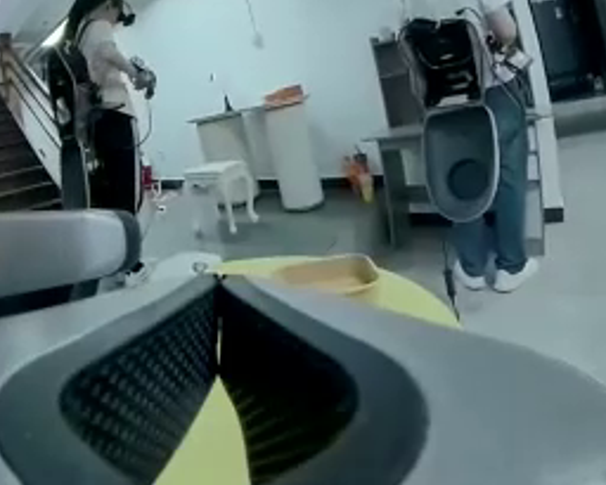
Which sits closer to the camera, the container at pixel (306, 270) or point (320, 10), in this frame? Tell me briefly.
The closer one is the container at pixel (306, 270).
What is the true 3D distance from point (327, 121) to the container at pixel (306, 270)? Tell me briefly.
My estimate is 2.15 meters.
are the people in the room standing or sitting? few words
Both standing
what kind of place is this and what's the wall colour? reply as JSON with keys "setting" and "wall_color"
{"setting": "indoor room", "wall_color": "white"}
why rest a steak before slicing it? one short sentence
Resting lets the juices settle so less runs out when you cut it.
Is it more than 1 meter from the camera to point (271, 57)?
yep
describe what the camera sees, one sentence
A wrist-camera view past dark gripper jaws shows a round yellow surface with a tan tray on it, and two people wearing backpack-style gear standing in a white-walled room.
